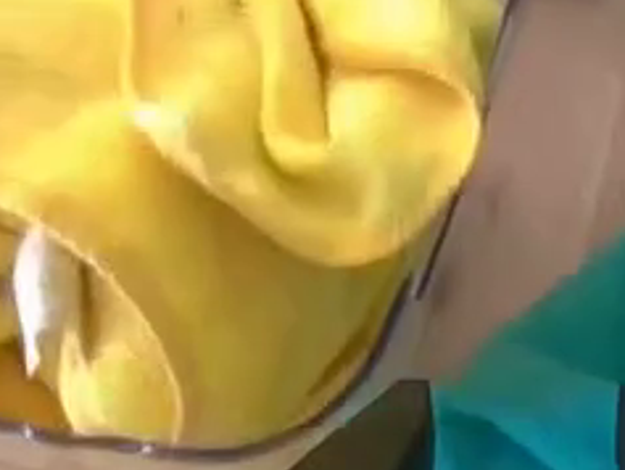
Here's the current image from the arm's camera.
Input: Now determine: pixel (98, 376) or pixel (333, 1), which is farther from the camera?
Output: pixel (333, 1)
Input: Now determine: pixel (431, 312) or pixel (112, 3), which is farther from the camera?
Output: pixel (431, 312)
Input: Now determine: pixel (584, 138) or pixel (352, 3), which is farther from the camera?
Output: pixel (584, 138)
